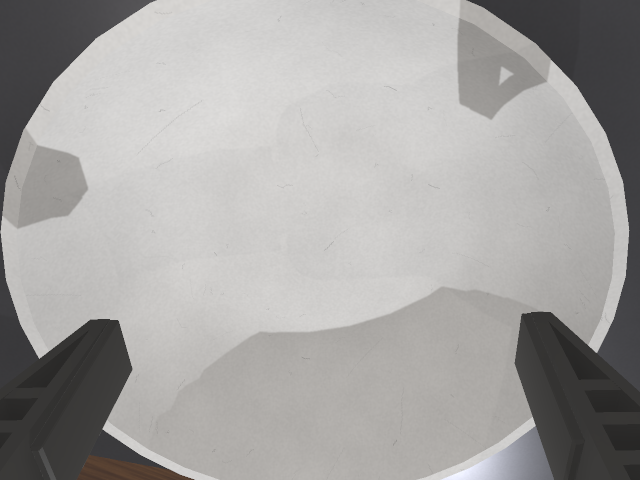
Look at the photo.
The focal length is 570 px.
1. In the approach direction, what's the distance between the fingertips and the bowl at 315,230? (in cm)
4.1 cm
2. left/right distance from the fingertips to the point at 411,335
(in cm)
right by 2.3 cm
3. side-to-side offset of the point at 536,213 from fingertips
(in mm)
right by 50 mm
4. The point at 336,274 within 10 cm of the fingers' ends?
yes
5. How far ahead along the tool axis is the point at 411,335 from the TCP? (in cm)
3.9 cm
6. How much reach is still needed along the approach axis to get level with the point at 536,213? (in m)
0.031 m
